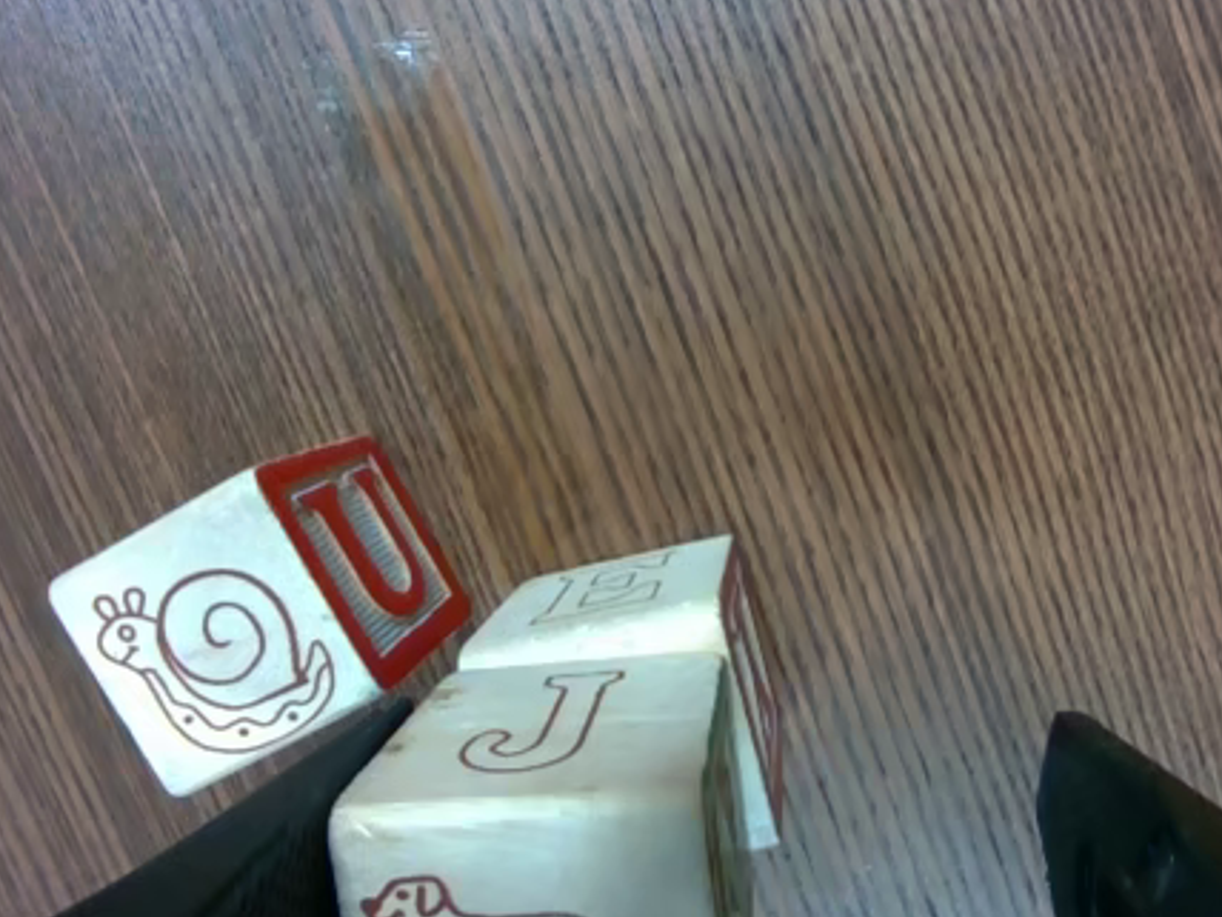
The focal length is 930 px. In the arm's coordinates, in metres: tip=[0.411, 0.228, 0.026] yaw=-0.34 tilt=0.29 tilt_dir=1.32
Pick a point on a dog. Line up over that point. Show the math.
Dog: pixel (572, 781)
Spot straight below the gripper: (725, 757)
Error right in the image ≈ -0.012 m
Error up in the image ≈ 0.009 m, after correcting for the viewing angle (in raw pixels, the point is below the landing spot)
Image right, in the arm's axes = (cos(yaw), sin(yaw)) = (cos(-0.34), sin(-0.34)) = (0.943, -0.333)
Image up, in the arm's axes = (-sin(yaw), cos(yaw)) = (0.333, 0.943)
Move = error right × image right + error up × image up = -0.012 × (0.943, -0.333) + 0.009 × (0.333, 0.943) = (-0.008, 0.012) m
Target = tip + move = (0.411, 0.228) + (-0.008, 0.012) = (0.403, 0.240) m
Length of the move = √((-0.008)² + 0.012²) = 0.014 m
Already lined up (within 0.02 m)? 0.014 < 0.02, so yes
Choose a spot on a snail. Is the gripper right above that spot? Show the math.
Snail: pixel (252, 618)
Spot straight below the gripper: (725, 757)
Error right in the image ≈ -0.054 m
Error up in the image ≈ 0.011 m
Image right, in the arm's axes = (cos(yaw), sin(yaw)) = (cos(-0.34), sin(-0.34)) = (0.943, -0.333)
Image up, in the arm's axes = (-sin(yaw), cos(yaw)) = (0.333, 0.943)
Move = error right × image right + error up × image up = -0.054 × (0.943, -0.333) + 0.011 × (0.333, 0.943) = (-0.047, 0.028) m
Target = tip + move = (0.411, 0.228) + (-0.047, 0.028) = (0.364, 0.256) m
Length of the move = √((-0.047)² + 0.028²) = 0.055 m
Lined up (within 0.02 m)? 0.055 ≥ 0.02, so no
